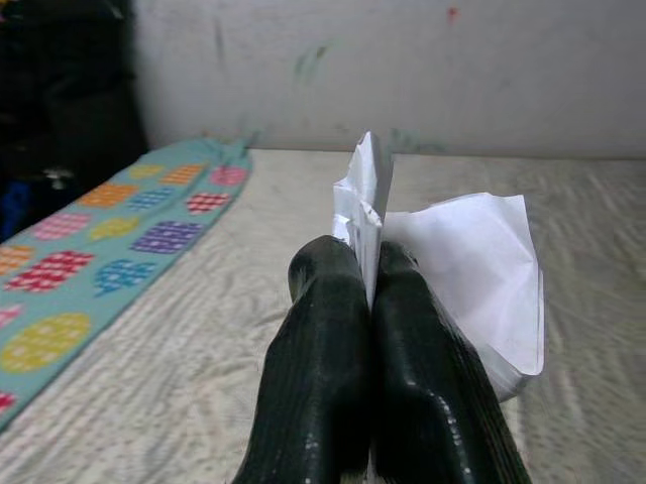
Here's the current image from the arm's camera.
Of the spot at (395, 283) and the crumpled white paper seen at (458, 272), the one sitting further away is the crumpled white paper seen at (458, 272).
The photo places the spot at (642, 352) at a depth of 61cm.
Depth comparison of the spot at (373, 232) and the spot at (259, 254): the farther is the spot at (259, 254).
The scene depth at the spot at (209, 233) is 99cm.
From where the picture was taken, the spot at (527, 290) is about 10cm away.
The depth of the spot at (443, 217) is 12cm.
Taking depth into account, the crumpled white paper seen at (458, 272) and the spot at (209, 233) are 93cm apart.
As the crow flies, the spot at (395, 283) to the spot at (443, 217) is 5cm.
